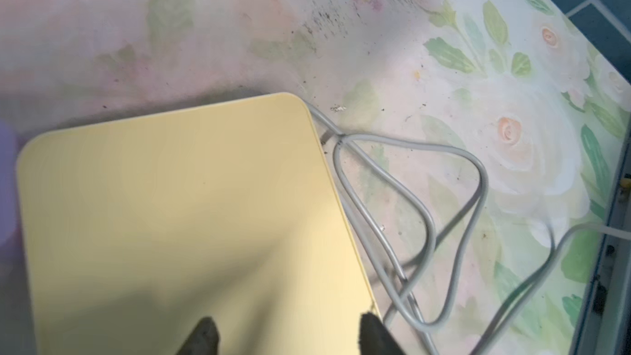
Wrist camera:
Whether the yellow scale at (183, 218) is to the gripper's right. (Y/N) N.
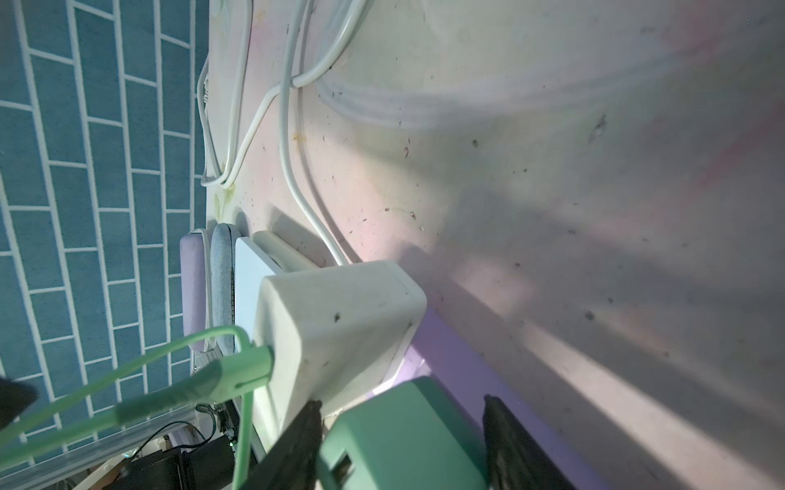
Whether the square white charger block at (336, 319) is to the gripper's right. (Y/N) N.
